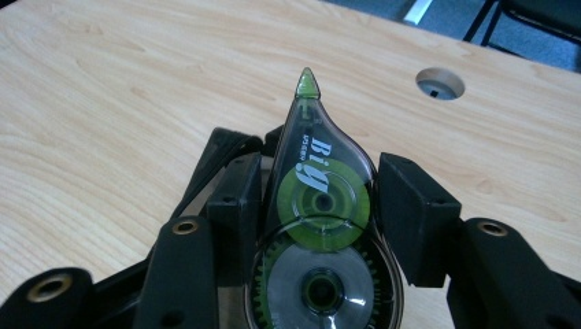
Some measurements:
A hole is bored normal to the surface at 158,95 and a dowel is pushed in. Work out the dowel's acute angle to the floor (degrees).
90

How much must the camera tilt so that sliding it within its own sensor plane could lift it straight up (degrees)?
57

